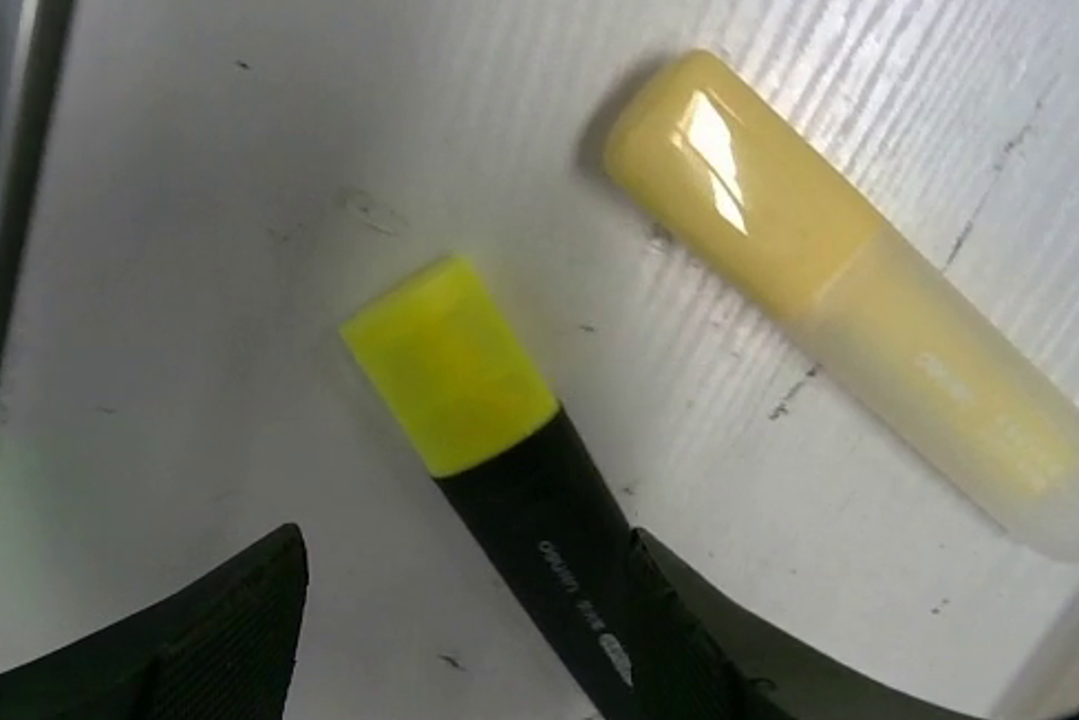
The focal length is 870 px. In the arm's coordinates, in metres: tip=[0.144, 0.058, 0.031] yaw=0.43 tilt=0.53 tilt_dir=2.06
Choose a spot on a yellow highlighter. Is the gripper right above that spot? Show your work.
Yellow highlighter: at (700, 149)
Spot straight below the gripper: (465, 516)
Gap right in the picture: about 0.036 m
Gap up in the picture: about 0.065 m
Picture right, in the arm's axes = (cos(yaw), sin(yaw)) = (cos(0.43), sin(0.43)) = (0.909, 0.417)
Picture up, in the arm's axes = (-sin(yaw), cos(yaw)) = (-0.417, 0.909)
Move = gap right * picture right + gap up * picture up = 0.036 * (0.909, 0.417) + 0.065 * (-0.417, 0.909) = (0.006, 0.074) m
Target = tip + move = (0.144, 0.058) + (0.006, 0.074) = (0.150, 0.132) m
Length of the move = sqrt(0.006^2 + 0.074^2) = 0.074 m
Lined up (within 0.02 m)? 0.074 >= 0.02, so no
